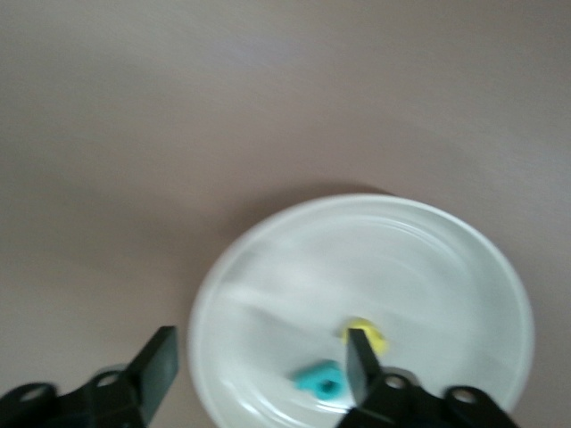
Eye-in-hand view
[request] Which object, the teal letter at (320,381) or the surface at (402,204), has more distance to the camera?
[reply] The teal letter at (320,381)
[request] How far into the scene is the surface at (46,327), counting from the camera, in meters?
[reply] Roughly 0.234m
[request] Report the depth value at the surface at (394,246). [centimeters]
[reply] Roughly 20.4cm
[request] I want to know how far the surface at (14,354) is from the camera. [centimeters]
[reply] Roughly 24.0cm
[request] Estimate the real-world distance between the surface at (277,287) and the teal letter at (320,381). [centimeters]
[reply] Roughly 7.1cm
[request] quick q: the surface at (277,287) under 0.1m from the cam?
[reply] No
